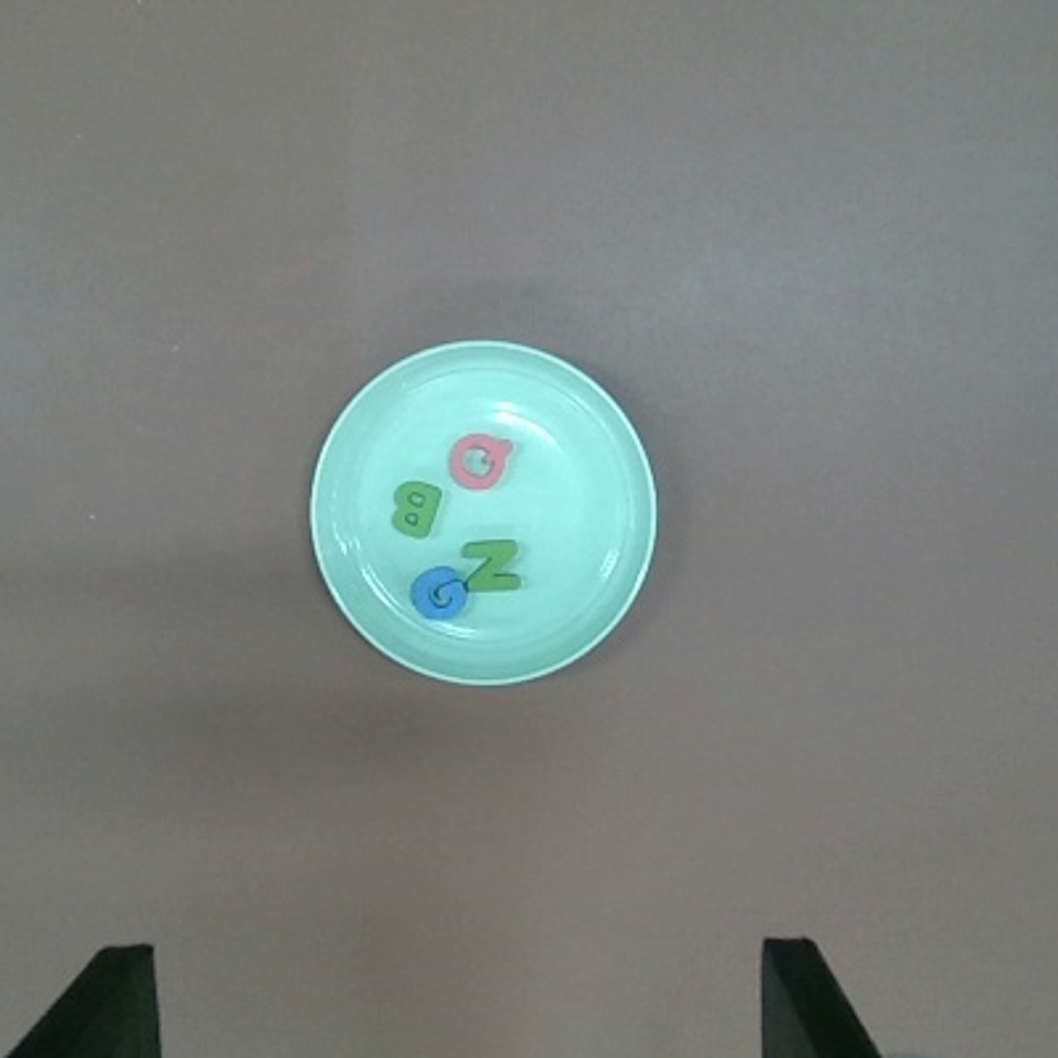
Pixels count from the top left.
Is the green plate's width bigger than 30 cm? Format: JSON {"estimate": false}
